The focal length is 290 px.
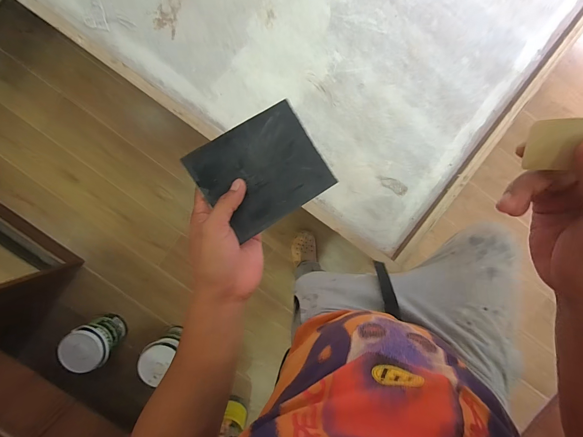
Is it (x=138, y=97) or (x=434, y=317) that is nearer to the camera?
(x=434, y=317)

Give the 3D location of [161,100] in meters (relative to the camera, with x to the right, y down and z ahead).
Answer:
(-0.423, -0.386, 0.961)

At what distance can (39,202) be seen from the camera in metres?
1.382

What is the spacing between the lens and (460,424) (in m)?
0.279

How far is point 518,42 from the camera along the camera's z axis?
1.015 m

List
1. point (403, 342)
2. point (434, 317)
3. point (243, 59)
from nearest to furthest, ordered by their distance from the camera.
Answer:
point (403, 342) → point (434, 317) → point (243, 59)

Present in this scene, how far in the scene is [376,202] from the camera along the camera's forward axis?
3.382 ft

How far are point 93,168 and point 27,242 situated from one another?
1.420 ft

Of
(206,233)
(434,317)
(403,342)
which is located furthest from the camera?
(434,317)

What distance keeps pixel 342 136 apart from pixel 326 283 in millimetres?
523

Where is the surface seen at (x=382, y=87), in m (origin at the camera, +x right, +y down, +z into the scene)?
(0.310, -0.449, 1.008)

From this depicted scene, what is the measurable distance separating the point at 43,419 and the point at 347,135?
1162 millimetres

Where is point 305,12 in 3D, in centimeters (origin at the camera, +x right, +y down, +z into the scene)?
(4.8, -69.6, 99.3)

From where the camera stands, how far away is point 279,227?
1.395 metres

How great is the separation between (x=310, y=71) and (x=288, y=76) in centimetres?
7.6

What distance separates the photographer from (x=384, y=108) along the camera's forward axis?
3.331 ft

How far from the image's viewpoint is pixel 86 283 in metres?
1.449

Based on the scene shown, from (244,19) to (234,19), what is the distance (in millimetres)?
35

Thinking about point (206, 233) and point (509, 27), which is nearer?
point (206, 233)

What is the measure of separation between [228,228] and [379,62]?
3.157 ft

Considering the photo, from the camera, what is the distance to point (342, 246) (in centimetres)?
144.7

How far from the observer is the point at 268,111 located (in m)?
0.335

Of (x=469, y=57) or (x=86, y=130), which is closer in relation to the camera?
(x=469, y=57)
